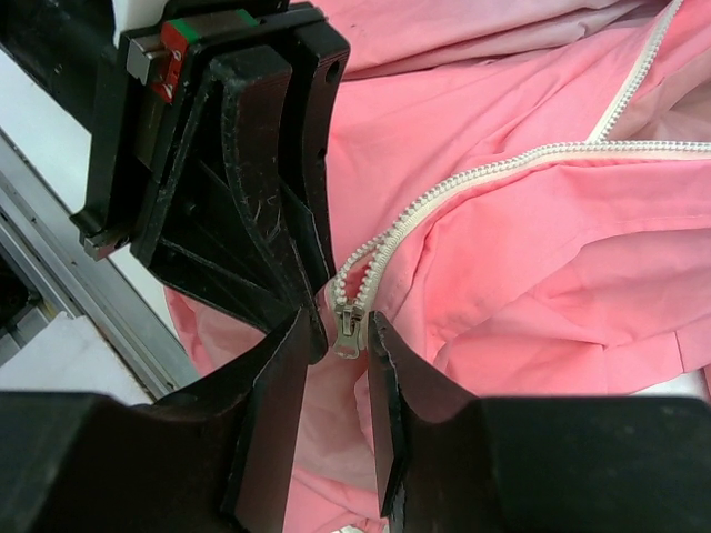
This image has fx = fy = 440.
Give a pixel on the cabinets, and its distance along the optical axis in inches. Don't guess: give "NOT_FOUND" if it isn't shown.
NOT_FOUND
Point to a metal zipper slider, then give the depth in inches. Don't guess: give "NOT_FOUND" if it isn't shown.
(x=349, y=331), 7 inches
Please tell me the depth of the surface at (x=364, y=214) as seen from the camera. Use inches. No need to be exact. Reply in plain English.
The image puts the surface at (x=364, y=214) at a depth of 11 inches.
